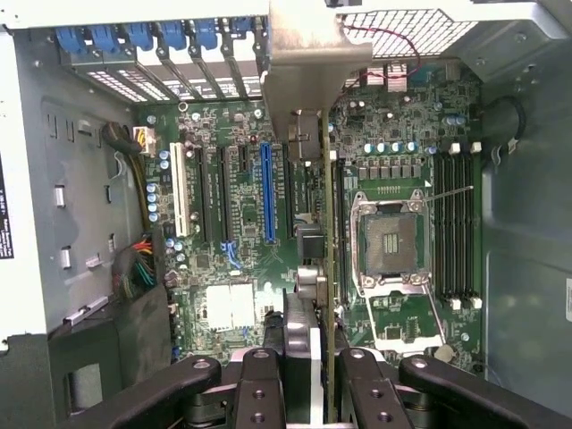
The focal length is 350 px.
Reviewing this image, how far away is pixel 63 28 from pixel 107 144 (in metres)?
0.093

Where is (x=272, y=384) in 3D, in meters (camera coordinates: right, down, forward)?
(-0.003, 0.041, 0.087)

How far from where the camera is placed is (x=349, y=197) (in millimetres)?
338

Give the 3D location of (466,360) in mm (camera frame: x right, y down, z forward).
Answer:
(183, 144, 352)

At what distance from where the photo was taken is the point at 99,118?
0.268 meters

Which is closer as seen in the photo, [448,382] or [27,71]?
[448,382]

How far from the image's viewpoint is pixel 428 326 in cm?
35.0

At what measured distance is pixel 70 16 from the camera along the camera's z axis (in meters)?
0.177

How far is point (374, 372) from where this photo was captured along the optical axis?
9.6cm

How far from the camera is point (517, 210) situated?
0.953 feet

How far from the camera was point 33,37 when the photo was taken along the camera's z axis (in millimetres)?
198

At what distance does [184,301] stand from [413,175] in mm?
251

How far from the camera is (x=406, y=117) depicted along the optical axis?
33.3 cm

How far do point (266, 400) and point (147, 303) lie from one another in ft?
0.742

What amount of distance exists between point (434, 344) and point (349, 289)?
8.8cm

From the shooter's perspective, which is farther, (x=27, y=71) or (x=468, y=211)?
(x=468, y=211)

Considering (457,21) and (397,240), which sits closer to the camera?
(457,21)

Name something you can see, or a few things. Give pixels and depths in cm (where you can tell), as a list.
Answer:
- gpu (328, 233)
- green motherboard (240, 268): 34.0 cm
- square metal processor socket (390, 240): 34.0 cm
